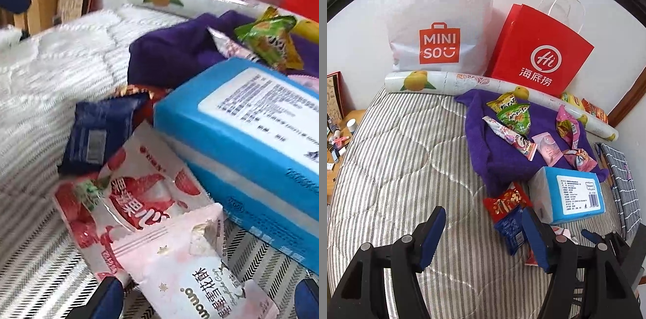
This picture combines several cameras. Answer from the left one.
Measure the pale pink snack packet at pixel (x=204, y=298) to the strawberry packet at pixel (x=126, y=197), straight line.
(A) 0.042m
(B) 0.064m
B
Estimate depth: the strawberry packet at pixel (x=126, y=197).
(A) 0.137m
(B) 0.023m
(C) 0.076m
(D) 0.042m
A
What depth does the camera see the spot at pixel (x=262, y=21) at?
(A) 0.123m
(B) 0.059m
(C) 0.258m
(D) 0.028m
C
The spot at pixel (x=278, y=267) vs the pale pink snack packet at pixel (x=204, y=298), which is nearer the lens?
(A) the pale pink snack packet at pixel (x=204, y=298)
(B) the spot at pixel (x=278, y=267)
A
